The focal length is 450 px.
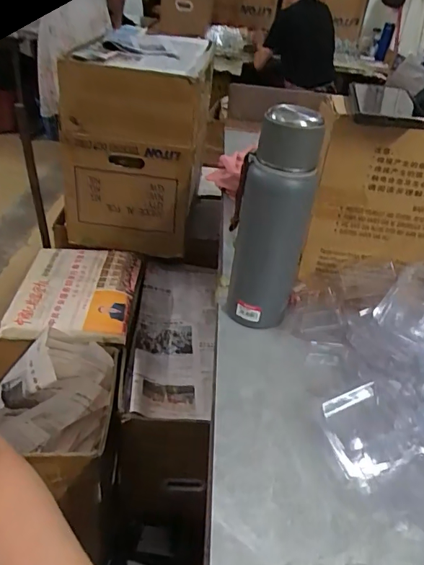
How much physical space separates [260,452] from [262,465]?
1.5 centimetres

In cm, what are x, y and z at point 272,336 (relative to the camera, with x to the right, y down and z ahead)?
(8.2, 7.4, 60.8)

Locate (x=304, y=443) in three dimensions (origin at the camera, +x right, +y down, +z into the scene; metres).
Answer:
(0.097, 0.168, 0.469)

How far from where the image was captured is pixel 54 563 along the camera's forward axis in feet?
1.083

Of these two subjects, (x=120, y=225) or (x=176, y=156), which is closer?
(x=176, y=156)

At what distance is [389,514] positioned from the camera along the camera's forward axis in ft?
1.355

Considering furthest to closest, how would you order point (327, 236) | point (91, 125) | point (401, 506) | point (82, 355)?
point (91, 125)
point (82, 355)
point (327, 236)
point (401, 506)

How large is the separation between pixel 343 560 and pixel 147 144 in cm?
97.9

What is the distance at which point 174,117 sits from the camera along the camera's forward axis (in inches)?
42.16

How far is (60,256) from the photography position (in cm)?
123.6

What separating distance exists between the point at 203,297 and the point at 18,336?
482 mm

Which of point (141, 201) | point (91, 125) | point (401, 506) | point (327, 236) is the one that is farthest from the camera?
point (141, 201)

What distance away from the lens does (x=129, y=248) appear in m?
1.312

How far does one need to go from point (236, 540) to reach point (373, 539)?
120 mm

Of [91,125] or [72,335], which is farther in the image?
[91,125]

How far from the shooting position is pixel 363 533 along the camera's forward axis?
395 mm

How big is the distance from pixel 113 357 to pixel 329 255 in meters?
0.605

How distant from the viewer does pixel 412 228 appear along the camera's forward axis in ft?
1.979

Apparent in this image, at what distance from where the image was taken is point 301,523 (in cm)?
40.0

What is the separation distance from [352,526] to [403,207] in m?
0.386

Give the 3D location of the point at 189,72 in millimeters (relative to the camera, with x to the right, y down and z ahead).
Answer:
(-56, -521, 1116)

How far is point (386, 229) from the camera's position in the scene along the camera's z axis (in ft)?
1.994

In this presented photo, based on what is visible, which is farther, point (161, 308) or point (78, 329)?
point (161, 308)
